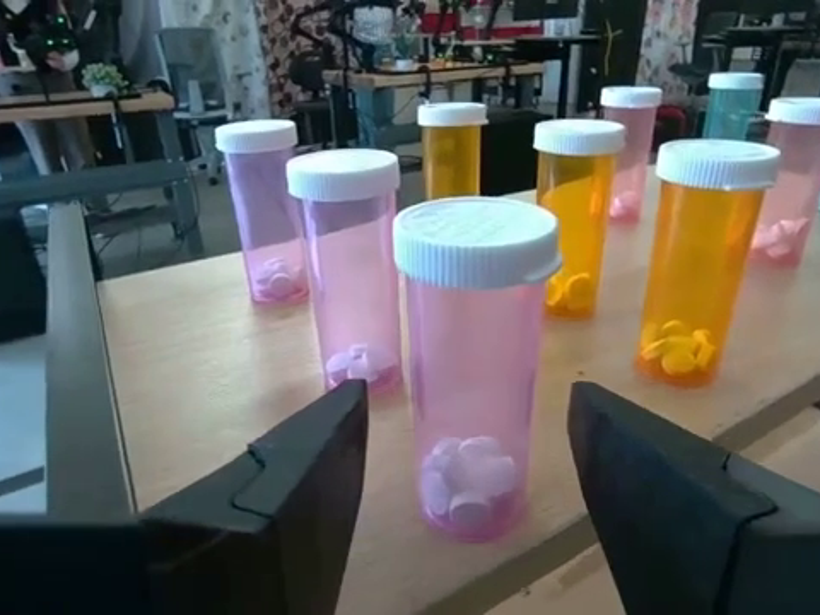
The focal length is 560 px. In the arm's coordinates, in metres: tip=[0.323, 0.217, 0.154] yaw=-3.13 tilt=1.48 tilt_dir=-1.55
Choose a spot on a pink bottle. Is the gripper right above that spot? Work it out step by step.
Pink bottle: at (474, 366)
Where the gripper would land: (479, 408)
Gap right in the image: about -0.001 m
Gap up in the image: about -0.008 m (measured parallel to the ground, though from here the point appears above the landing spot)
Image right, in the arm's axes = (cos(yaw), sin(yaw)) = (cos(-3.13), sin(-3.13)) = (-1.000, -0.012)
Image up, in the arm's axes = (-sin(yaw), cos(yaw)) = (0.012, -1.000)
Move = gap right * image right + gap up * image up = -0.001 * (-1.000, -0.012) + (-0.008) * (0.012, -1.000) = (0.001, 0.008) m
New position = tip + move = (0.323, 0.217) + (0.001, 0.008) = (0.324, 0.225) m
Distance to move = sqrt(0.001^2 + 0.008^2) = 0.008 m
Lined up (within 0.02 m)? 0.008 < 0.02, so yes
